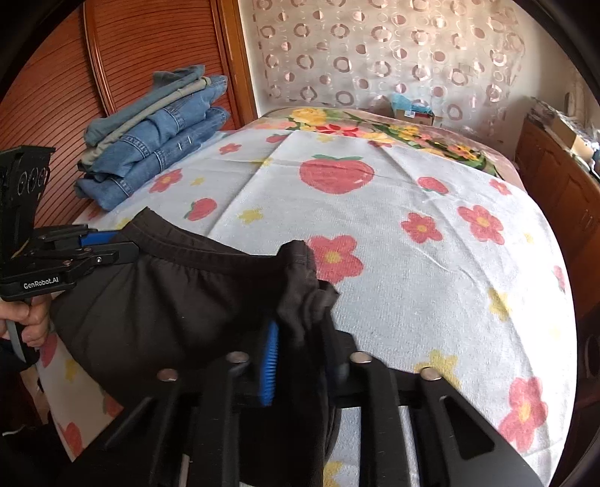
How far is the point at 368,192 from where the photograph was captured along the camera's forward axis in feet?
0.831

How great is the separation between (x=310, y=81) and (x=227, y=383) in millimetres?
2274

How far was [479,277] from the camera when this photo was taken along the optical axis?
0.170 meters

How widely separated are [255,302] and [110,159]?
0.331 meters

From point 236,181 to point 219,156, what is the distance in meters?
0.107

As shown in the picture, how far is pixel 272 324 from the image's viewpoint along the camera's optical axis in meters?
0.104

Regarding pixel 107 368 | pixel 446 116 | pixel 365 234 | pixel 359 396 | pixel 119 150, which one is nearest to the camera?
pixel 359 396

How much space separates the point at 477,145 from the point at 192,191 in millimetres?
1464

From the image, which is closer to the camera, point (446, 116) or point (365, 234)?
point (365, 234)

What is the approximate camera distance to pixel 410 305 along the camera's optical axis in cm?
16.2

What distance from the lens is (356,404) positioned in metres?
0.070

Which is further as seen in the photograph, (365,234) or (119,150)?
(119,150)

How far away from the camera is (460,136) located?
1006 mm

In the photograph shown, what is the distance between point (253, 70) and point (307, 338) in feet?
8.215

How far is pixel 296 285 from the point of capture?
133 mm

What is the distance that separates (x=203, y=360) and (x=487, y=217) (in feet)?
1.059

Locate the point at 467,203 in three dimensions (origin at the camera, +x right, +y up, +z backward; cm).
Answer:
(21.1, 7.2, -23.3)

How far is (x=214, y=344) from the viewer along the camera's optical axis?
149 millimetres

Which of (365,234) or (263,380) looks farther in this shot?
(365,234)

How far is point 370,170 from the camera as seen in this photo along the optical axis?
283 mm

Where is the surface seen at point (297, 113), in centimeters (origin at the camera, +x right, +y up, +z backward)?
(1.7, 82.1, -114.7)

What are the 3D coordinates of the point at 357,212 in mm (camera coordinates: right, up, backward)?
(64, 51, -233)

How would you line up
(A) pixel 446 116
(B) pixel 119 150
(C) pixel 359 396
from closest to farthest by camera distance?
1. (C) pixel 359 396
2. (B) pixel 119 150
3. (A) pixel 446 116
